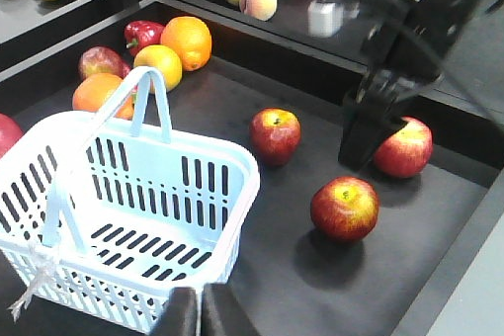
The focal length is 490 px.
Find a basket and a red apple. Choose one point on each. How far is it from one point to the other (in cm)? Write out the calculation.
Basket: pixel (112, 211), depth ≈ 66.3 cm
Red apple: pixel (344, 207), depth ≈ 54.9 cm
Gap in the image plane ≈ 28.2 cm
Depth gap = 66.3 - 54.9 = 11.4 cm
Distance = √(gap in the image plane² + depth gap²) = √(28.2² + 11.4²) = 30.4 cm
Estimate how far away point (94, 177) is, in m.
0.651
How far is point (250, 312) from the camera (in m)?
0.553
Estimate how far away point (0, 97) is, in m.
0.803
